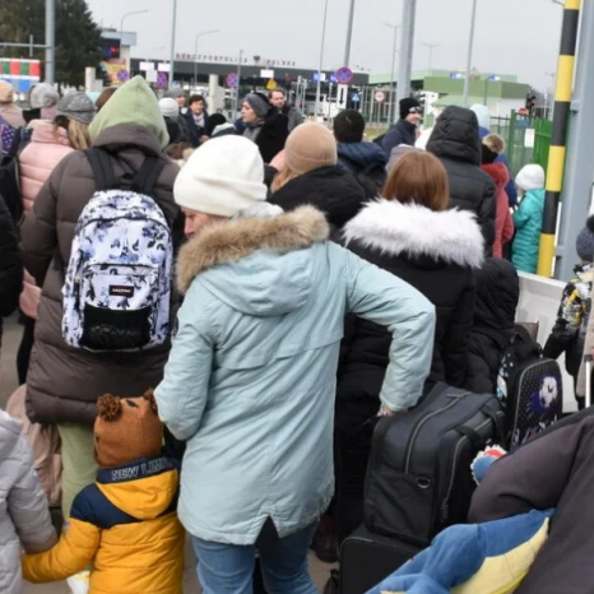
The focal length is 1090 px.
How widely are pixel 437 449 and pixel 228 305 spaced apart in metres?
0.73

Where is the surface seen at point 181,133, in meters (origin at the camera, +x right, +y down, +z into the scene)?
(-1.03, -1.46, 9.79)

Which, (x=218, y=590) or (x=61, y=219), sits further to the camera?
(x=61, y=219)

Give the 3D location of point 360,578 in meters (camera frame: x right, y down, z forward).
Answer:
(0.19, 0.83, 3.21)

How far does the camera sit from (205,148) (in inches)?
131

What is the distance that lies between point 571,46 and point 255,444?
4729 mm

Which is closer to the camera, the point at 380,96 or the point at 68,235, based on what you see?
the point at 68,235

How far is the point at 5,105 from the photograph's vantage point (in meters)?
8.73

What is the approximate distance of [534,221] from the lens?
8.59 metres

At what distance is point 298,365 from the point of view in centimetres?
324

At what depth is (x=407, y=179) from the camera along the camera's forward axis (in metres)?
4.09

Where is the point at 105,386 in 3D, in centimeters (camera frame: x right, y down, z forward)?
(-74, 35, 423)

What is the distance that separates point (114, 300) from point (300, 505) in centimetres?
109

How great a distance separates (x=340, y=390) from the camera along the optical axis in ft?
13.5

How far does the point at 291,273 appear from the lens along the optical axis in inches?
124

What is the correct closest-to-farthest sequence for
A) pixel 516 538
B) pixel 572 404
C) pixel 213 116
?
pixel 516 538
pixel 572 404
pixel 213 116

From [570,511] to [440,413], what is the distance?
1.10 m

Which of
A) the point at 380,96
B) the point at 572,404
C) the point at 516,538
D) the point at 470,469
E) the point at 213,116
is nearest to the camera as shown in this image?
the point at 516,538

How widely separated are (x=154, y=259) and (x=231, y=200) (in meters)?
0.71

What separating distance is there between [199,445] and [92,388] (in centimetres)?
110

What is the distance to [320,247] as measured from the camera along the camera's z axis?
3295 mm

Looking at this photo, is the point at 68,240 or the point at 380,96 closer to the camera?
the point at 68,240

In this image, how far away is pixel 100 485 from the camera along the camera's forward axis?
3465 mm
